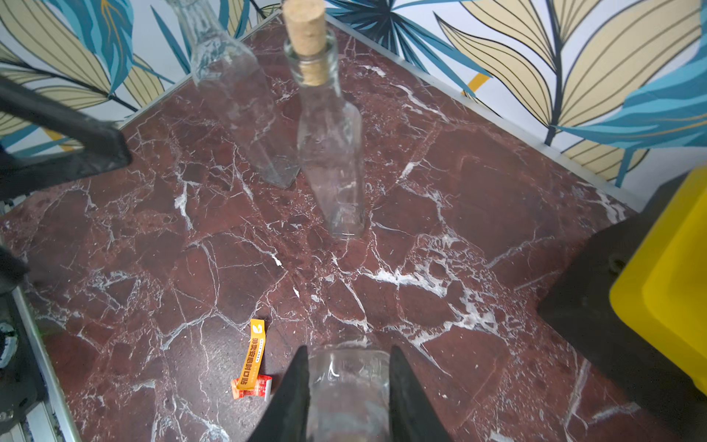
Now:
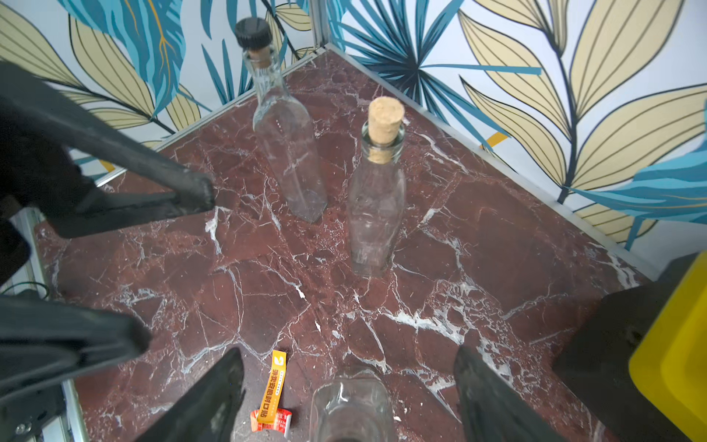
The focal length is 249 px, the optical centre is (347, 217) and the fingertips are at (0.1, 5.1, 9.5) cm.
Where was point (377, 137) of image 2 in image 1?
[300, 47]
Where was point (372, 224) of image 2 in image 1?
[326, 168]
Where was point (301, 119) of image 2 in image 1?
[248, 68]
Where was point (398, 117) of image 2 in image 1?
[317, 13]
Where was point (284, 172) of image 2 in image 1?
[254, 139]
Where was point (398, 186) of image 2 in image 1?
[348, 117]
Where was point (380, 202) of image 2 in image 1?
[328, 138]
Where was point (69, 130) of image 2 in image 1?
out of view
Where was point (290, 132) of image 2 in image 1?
[234, 81]
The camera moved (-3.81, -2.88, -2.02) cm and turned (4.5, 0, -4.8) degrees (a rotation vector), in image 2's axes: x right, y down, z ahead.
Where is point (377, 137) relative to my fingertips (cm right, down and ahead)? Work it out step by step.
Same point in image 1: (300, 47)
Lens distortion: small
With the camera's turn undone = (300, 47) rotated by (-4.5, 0, 4.8) degrees = (315, 71)
Shift in y = 71 - 137 = -66 px
Pixels from centre = 71 - 217 = -146 px
Depth = (focal length * move down - pixels from centre * move ahead) / shift = (249 * (-2.88) - (-146) * (-2.02)) / (-66) = (-717.12 - 294.92) / (-66) = -1012.04 / (-66) = 15.3 cm
Right of the camera ~ 1.9 cm
Down from the camera ~ -4.6 cm
Offset = (right, down, depth) - fingertips = (1.9, -4.6, 15.3) - (0.1, 5.1, 9.5) = (1.8, -9.7, 5.8) cm
Is that point where the fingertips would close? no
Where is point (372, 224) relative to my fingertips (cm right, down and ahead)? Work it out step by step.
Same point in image 1: (326, 168)
Lens distortion: small
With the camera's turn undone = (326, 168) rotated by (-4.5, 0, 4.8) degrees = (330, 186)
Shift in x = 330 - 372 = -42 px
Pixels from centre = 330 - 347 = -17 px
Depth = (focal length * move right - pixels from centre * move ahead) / shift = (249 * (-3.81) - (-17) * (-2.02)) / (-42) = (-948.69 - 34.34) / (-42) = -983.03 / (-42) = 23.4 cm
Right of the camera = (x - centre x) * depth / focal length = (372 - 347) * 23.4 / 249 = 2.3 cm
Down from the camera = (y - centre y) * depth / focal length = (224 - 217) * 23.4 / 249 = 0.7 cm
Offset = (right, down, depth) - fingertips = (2.3, 0.7, 23.4) - (0.1, 5.1, 9.5) = (2.2, -4.4, 13.9) cm
Is that point where the fingertips would close? no
